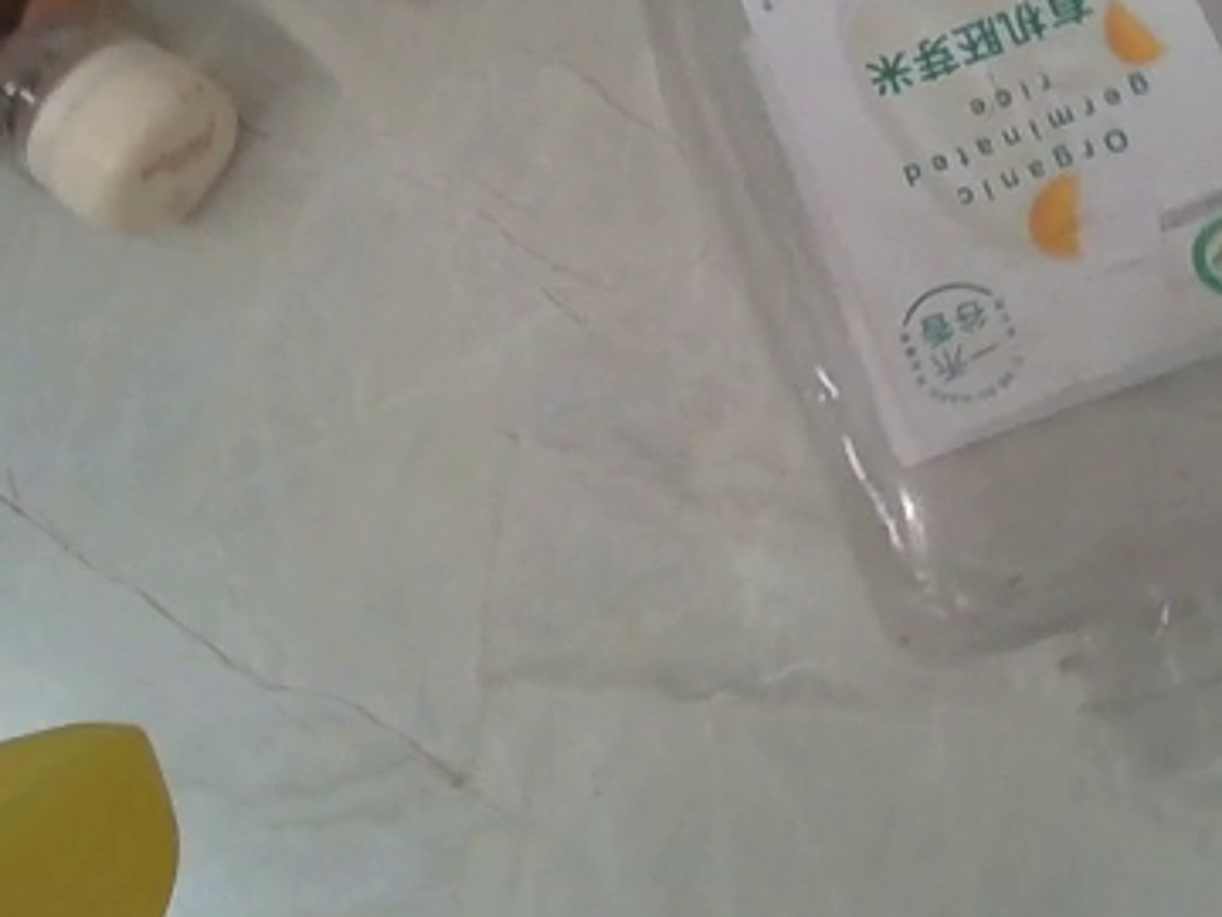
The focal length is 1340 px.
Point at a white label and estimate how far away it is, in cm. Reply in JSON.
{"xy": [1013, 198], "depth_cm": 18.5}
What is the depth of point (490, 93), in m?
0.250
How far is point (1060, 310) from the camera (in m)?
0.180
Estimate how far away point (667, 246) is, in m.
0.240
